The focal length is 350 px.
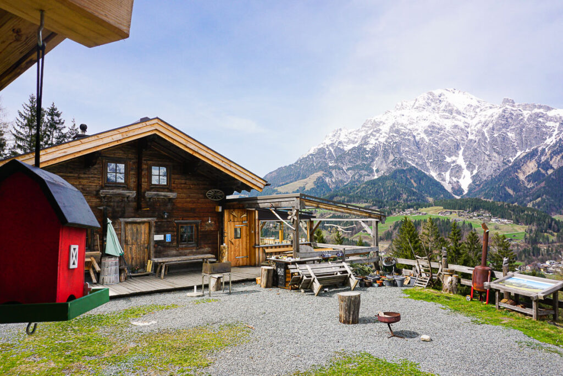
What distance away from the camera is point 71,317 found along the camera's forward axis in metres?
1.44

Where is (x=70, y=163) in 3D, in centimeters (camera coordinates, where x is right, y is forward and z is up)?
(-816, 1341, 94)

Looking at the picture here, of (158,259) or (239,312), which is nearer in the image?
(239,312)

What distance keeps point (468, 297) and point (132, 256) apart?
13496 mm

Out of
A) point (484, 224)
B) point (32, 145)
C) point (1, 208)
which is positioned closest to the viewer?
point (1, 208)

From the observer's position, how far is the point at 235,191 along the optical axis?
17.7 meters

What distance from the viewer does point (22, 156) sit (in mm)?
10328

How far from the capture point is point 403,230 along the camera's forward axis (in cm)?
4803

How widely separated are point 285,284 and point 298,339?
19.9 feet

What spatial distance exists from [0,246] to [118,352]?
670cm

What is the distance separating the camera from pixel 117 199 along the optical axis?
569 inches

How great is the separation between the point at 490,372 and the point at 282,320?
507cm

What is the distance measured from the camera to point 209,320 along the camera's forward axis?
9.63m

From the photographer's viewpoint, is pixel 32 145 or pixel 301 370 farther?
pixel 32 145

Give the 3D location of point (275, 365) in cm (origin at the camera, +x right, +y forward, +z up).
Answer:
(-12, 664, -339)

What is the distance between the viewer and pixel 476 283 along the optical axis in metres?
12.4

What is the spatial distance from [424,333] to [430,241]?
45.5 metres

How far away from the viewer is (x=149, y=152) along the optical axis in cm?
1549

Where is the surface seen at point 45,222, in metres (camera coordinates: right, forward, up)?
(-1.13, 1.66, -0.16)

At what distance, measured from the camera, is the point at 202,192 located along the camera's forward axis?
55.7 feet

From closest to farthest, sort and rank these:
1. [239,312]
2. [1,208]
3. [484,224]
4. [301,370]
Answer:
[1,208]
[301,370]
[239,312]
[484,224]

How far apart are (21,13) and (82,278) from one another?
1.32 meters

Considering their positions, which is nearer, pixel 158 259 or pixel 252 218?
pixel 158 259
